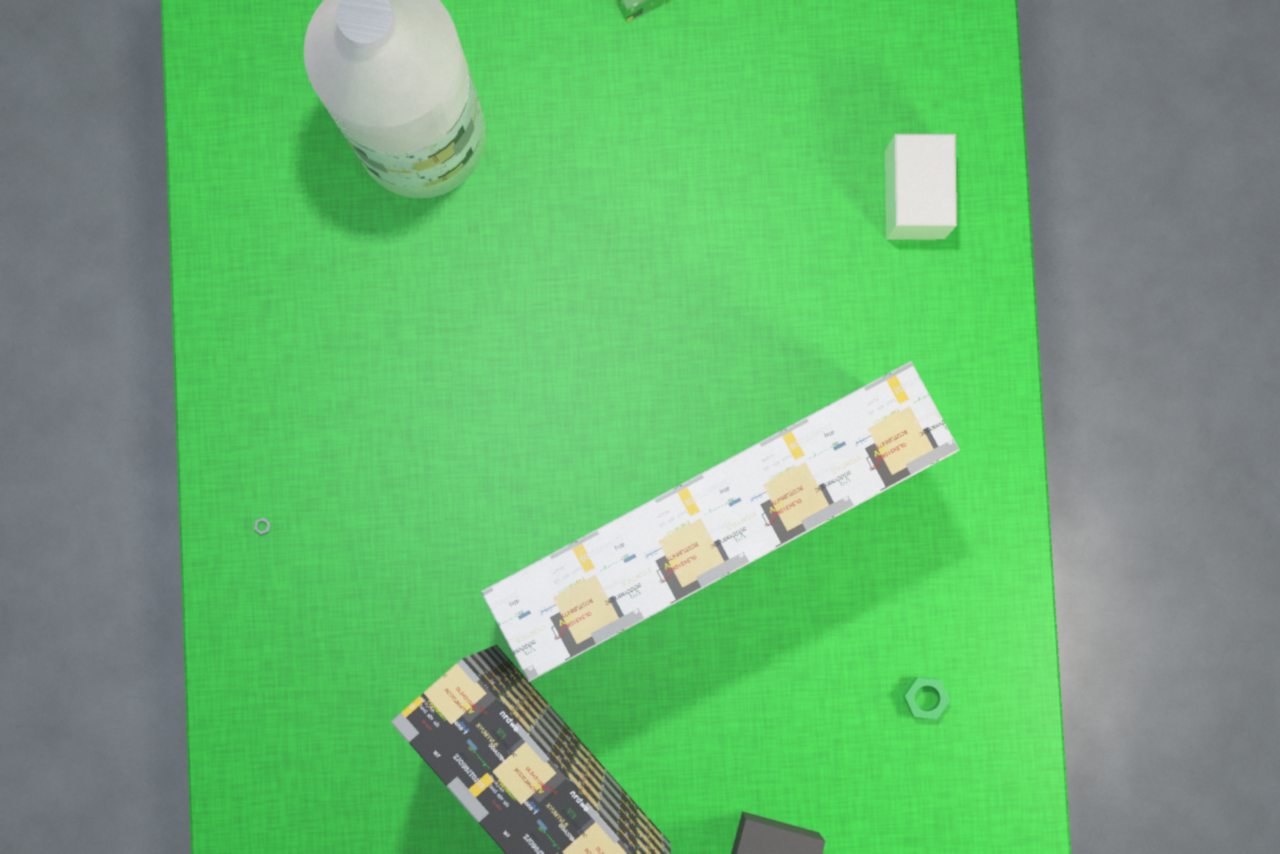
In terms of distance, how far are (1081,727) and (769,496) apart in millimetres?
1141

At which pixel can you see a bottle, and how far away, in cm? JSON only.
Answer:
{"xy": [398, 91], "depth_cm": 123.9}

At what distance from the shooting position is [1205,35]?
7.776 feet

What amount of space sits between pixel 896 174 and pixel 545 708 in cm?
41.0

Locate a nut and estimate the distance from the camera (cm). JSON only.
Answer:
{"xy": [938, 705], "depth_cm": 145.6}

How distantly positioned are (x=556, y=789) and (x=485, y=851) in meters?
0.31

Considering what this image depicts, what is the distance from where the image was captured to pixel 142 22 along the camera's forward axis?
2370 millimetres

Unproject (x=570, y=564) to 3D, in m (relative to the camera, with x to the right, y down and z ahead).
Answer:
(-0.040, 0.079, 1.277)

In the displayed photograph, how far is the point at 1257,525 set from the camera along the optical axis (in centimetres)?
233.3

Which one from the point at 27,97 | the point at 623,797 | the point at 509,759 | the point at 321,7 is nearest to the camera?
the point at 509,759

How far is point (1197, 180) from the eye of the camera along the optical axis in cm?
235.9

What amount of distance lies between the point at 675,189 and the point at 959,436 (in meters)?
0.25

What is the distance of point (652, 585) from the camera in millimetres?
1276

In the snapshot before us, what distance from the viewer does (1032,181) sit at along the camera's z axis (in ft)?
7.74

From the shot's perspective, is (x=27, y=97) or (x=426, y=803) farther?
(x=27, y=97)

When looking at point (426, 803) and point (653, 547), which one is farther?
point (426, 803)

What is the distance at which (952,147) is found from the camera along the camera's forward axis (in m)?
1.44

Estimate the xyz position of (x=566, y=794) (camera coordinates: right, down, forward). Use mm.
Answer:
(-39, 194, 1175)

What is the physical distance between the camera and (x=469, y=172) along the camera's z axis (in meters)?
1.48
